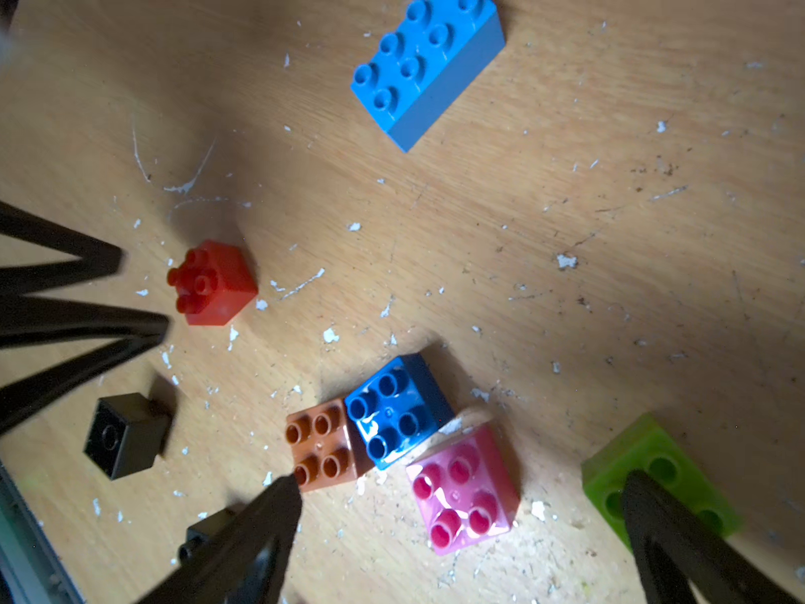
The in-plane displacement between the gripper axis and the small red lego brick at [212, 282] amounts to 5 in to the left and 1 in up.
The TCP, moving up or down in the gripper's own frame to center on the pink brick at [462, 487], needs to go 1 in down.
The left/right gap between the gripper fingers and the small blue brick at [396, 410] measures 1 in to the left.
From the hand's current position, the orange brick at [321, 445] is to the left.
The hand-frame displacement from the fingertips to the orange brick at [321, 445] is 2 in to the left, 1 in down and 2 in forward.
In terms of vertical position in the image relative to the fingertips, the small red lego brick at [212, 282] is further up.
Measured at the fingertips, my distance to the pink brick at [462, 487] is 1 in.
